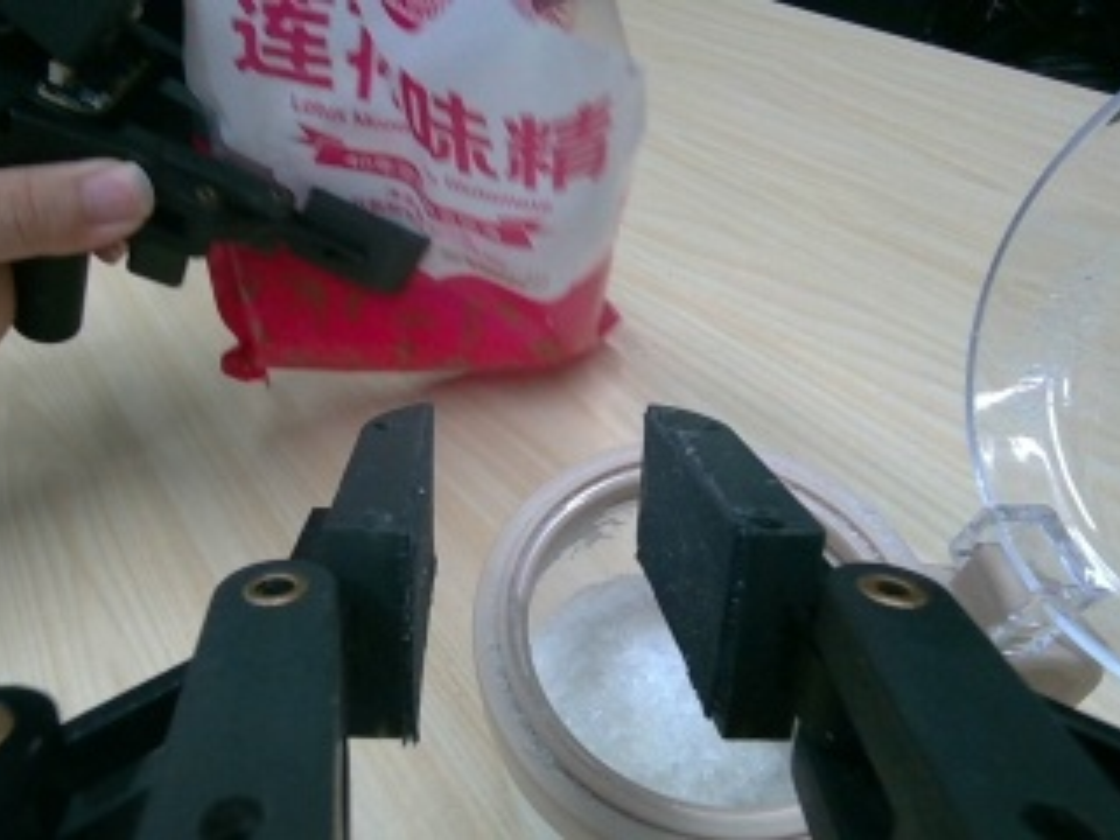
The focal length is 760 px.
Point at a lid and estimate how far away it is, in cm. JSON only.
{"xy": [1079, 348], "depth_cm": 11.6}
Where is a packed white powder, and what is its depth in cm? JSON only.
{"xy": [736, 764], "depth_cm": 11.7}
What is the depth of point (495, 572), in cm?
14.0
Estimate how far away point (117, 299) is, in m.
0.372
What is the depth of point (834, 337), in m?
0.297
